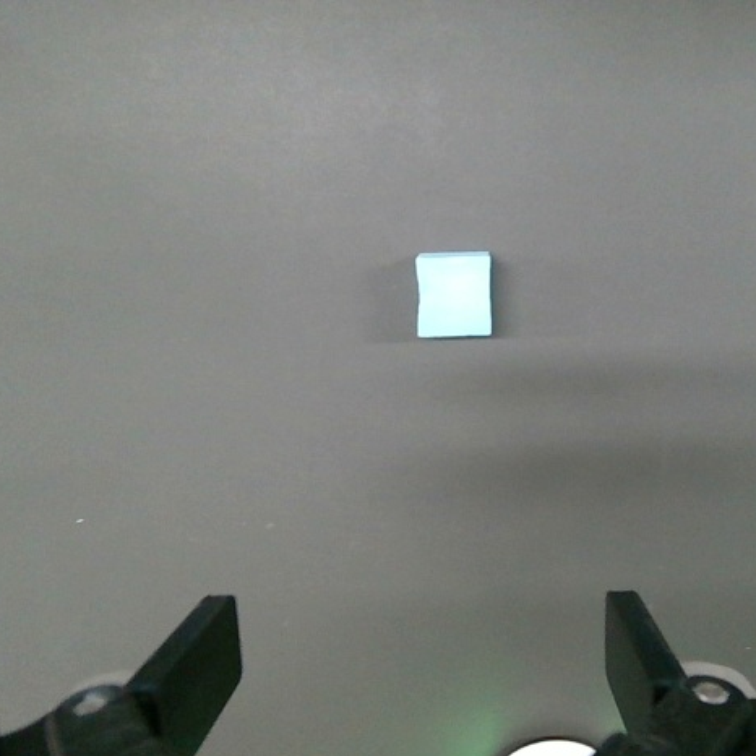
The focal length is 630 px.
Operator: Say how the jaws should travel, in their own frame, to arrive at the light blue foam cube. Spell it out.
Robot: Zero centimetres to the right / twelve centimetres up / thirty-three centimetres forward.
